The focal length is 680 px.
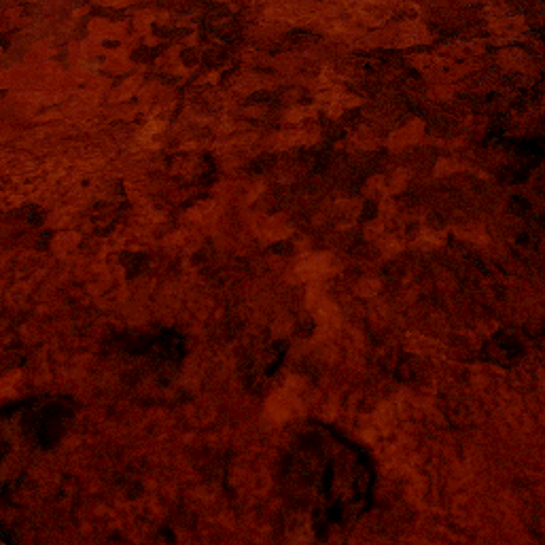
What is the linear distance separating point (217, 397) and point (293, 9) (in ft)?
2.11

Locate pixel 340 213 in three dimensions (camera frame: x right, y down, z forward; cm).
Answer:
(8, -7, 74)

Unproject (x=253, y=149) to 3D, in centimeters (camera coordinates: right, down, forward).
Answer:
(-2, -16, 85)

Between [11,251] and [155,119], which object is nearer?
[11,251]

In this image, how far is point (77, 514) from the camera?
0.63 m

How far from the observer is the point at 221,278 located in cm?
75

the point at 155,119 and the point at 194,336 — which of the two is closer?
the point at 194,336

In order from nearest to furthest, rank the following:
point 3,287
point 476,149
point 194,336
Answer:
point 194,336, point 476,149, point 3,287

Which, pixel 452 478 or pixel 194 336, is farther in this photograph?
pixel 194 336

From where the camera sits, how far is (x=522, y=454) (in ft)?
1.73

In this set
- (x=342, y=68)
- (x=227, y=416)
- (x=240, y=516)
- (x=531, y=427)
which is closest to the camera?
(x=531, y=427)

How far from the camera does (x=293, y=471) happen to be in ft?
1.87

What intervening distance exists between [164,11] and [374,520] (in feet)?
2.73

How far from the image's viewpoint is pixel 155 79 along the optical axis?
3.21ft

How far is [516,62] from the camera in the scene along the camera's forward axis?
0.83 m

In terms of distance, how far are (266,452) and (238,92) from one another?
1.67 ft

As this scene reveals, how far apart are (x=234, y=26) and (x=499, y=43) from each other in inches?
16.0

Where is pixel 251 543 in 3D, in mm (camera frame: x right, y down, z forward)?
(-10, 203, 567)

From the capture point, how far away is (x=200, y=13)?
106cm

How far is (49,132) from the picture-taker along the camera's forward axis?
955 mm

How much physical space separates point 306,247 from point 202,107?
0.31m

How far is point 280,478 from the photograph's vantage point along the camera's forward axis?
0.57 metres

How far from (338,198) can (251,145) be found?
0.16 metres
